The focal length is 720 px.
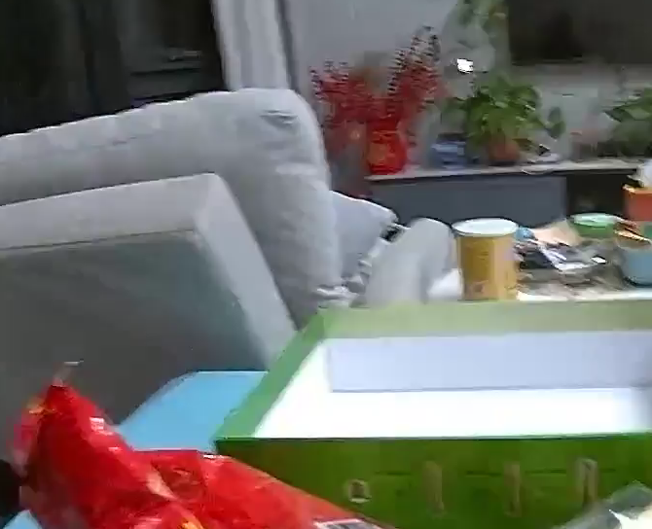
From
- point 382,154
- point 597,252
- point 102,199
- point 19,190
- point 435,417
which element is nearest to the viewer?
point 435,417

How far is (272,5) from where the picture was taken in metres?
2.410

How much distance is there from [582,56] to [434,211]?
2.545 ft

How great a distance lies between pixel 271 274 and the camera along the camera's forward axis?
0.709 metres

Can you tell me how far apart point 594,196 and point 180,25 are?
1522 mm

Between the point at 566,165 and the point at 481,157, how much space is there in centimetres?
31.1

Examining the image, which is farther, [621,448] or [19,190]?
[19,190]

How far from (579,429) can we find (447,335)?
4.71 inches

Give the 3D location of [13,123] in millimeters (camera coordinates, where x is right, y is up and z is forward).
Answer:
(-772, 371, 1664)

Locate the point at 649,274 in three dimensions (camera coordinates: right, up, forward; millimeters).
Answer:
(479, -3, 1003)

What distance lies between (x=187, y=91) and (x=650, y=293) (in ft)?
5.928

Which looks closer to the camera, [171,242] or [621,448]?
[621,448]

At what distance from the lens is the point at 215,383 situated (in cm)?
60.5

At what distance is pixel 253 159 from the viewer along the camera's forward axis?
66.1cm

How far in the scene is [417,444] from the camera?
1.050 feet

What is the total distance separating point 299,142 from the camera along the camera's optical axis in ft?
2.238

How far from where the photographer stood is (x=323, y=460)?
1.099ft

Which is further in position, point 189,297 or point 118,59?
point 118,59

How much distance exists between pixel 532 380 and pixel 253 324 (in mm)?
257

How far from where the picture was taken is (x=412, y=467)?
324mm

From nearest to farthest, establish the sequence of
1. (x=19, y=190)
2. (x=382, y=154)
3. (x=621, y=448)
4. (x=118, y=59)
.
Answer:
(x=621, y=448), (x=19, y=190), (x=118, y=59), (x=382, y=154)

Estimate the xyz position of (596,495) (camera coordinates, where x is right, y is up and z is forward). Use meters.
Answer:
(0.125, -0.104, 0.304)

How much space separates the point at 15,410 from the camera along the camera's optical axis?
82.3 centimetres
